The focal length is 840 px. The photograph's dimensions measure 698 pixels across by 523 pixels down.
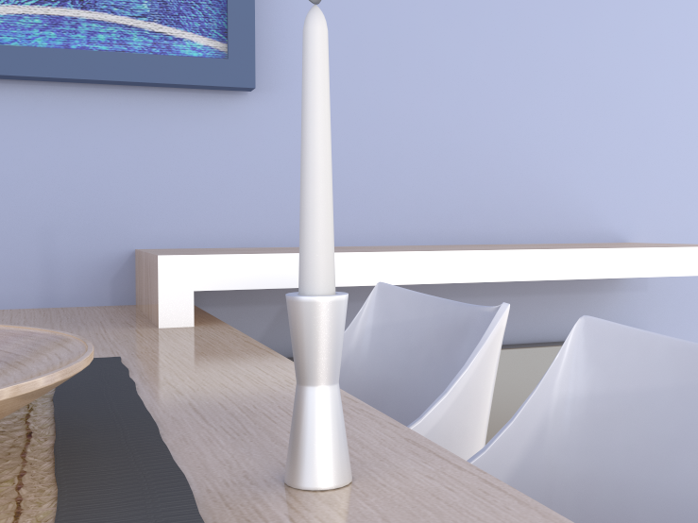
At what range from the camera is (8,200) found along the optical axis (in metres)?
1.75

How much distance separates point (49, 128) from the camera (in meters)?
1.77

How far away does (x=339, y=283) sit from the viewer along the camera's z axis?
151cm

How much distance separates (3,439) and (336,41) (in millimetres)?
1482

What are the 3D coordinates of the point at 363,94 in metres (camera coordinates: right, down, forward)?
(0.03, -0.40, 2.00)

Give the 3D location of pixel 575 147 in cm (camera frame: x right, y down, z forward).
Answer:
(60, -30, 219)

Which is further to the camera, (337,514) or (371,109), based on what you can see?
(371,109)

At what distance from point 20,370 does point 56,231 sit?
1.23m

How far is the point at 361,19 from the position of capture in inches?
78.2

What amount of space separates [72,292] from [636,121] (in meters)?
1.51

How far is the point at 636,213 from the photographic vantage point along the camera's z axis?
2261 mm

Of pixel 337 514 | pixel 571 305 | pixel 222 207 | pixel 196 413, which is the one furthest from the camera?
pixel 571 305

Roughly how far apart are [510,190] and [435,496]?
1.69 meters

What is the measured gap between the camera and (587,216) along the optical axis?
2210 mm

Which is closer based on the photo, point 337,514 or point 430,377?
point 337,514

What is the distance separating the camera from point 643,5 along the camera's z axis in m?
2.24

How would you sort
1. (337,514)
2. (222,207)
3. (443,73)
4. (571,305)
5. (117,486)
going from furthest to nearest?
(571,305) → (443,73) → (222,207) → (117,486) → (337,514)

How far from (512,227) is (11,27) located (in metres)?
1.25

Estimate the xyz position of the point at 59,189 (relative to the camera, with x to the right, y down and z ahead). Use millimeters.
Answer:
(-614, -154, 1785)

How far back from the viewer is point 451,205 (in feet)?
6.83

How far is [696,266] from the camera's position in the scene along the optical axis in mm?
1764

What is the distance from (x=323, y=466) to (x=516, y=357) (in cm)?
159

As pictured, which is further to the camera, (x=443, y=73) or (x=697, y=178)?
(x=697, y=178)
